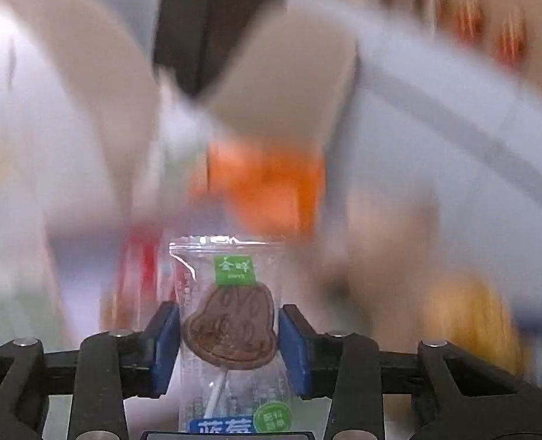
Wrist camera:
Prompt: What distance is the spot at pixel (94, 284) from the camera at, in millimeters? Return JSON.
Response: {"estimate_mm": 393}

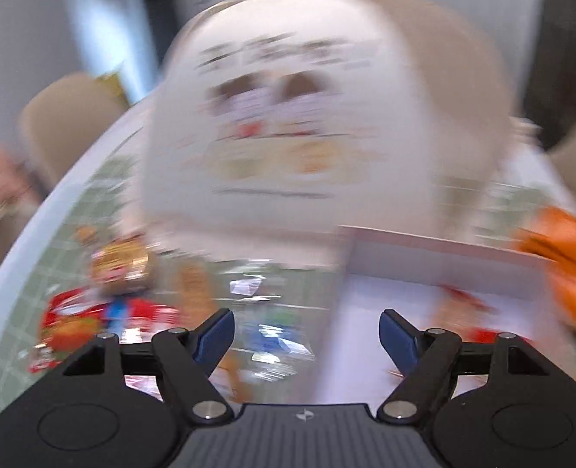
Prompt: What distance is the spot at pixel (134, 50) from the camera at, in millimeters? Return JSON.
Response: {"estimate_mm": 2408}

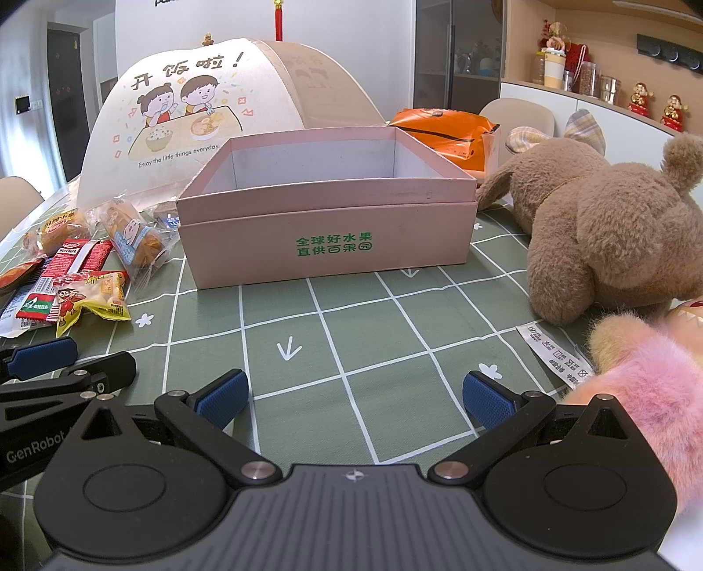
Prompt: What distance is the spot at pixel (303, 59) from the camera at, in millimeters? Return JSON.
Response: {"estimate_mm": 489}

